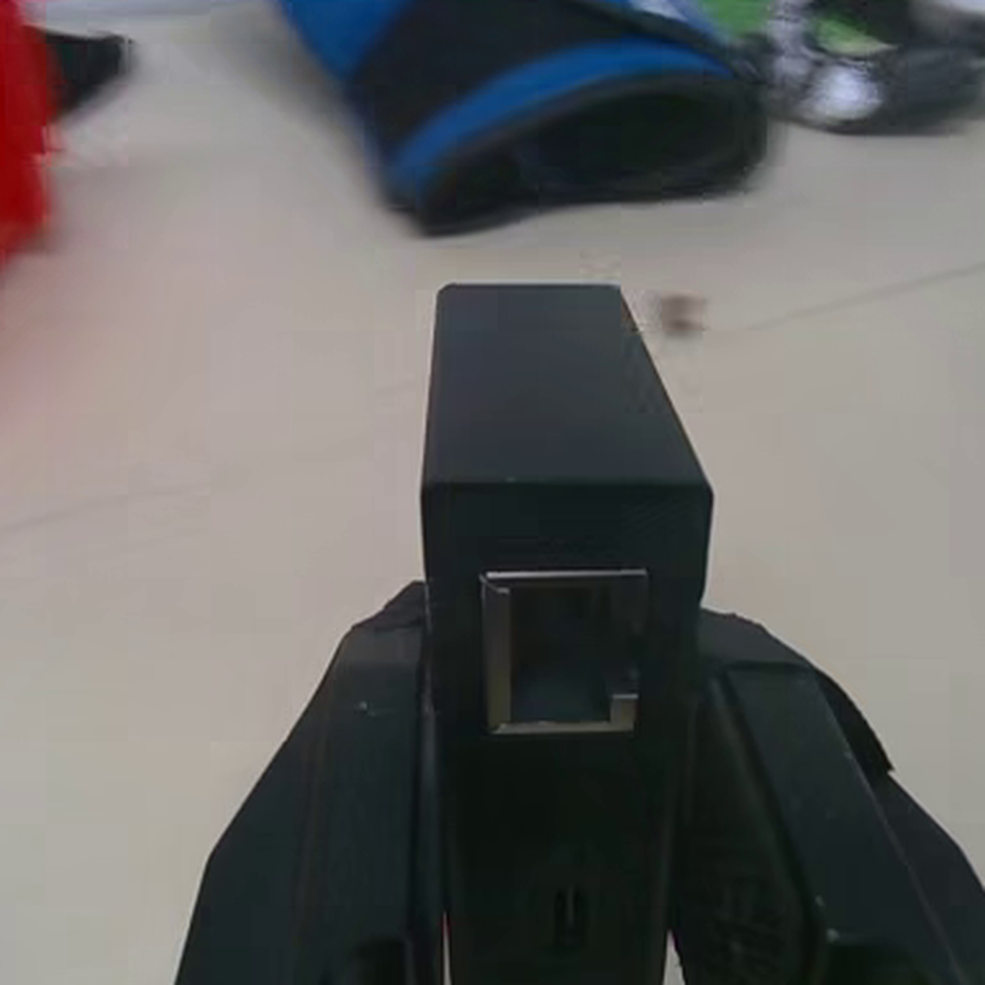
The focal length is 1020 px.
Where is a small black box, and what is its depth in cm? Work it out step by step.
Location: (568, 496)
Opposite edges: (431, 659), (693, 651)
Apparent size = sqrt((693 - 431)^2 + (659 - 651)^2) = 262 px
Actual size ≈ 1.8 cm
Distance = focal length * actual size / apparent size = 1020 * 1.8 / 262 = 7.0 cm
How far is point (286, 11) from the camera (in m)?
0.40
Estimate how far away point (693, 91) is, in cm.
34.4
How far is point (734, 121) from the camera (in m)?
0.36
